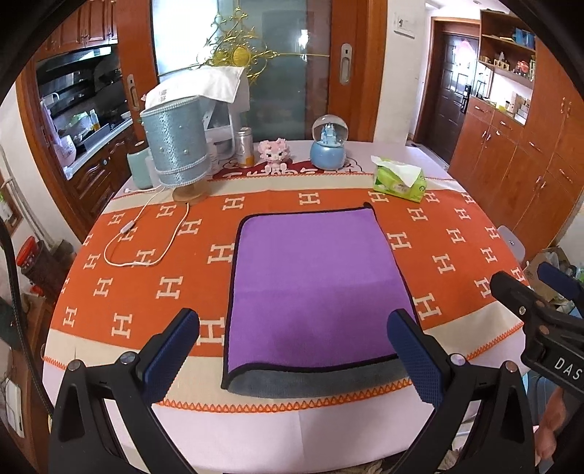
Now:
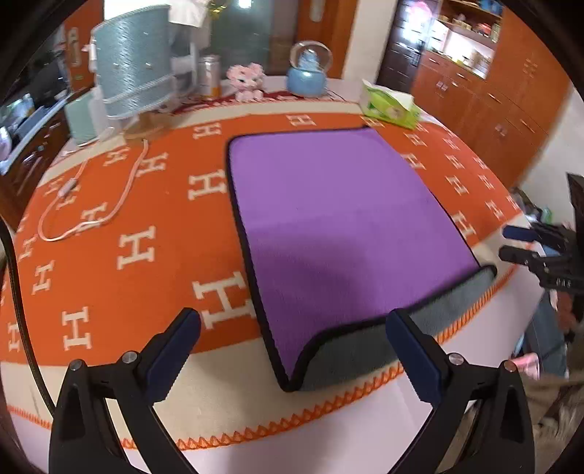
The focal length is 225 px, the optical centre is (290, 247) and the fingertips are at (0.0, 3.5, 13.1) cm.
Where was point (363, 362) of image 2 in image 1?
[274, 391]
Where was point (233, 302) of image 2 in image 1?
[214, 334]
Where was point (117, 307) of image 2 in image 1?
[150, 320]
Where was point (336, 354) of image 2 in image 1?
[256, 379]
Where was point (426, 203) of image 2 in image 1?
[389, 286]
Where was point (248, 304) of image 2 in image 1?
[222, 337]
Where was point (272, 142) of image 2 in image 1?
[277, 222]
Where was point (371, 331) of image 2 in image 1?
[285, 373]
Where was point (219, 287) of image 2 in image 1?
[210, 323]
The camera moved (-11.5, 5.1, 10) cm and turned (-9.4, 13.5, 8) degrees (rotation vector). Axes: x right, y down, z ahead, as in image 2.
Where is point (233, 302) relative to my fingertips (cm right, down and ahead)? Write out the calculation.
Match in image 1: (214, 334)
Lens distortion: too large to triangulate
Depth ≈ 18.3 cm
Right of the camera ≈ -4.9 cm
Down from the camera ≈ 4.7 cm
From the fingertips = (right, down, depth) - fingertips = (-4.9, 4.7, 18.3) - (0.0, 3.5, 13.1) = (-4.9, 1.2, 5.2) cm
Is that point where the fingertips would close? no
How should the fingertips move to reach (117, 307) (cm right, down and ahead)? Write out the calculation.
Match in image 1: (150, 320)
Lens distortion: too large to triangulate
Depth ≈ 16.1 cm
Right of the camera ≈ -16.4 cm
Down from the camera ≈ 5.8 cm
From the fingertips = (right, down, depth) - fingertips = (-16.4, 5.8, 16.1) - (0.0, 3.5, 13.1) = (-16.4, 2.3, 3.0) cm
Is that point where the fingertips would close? no
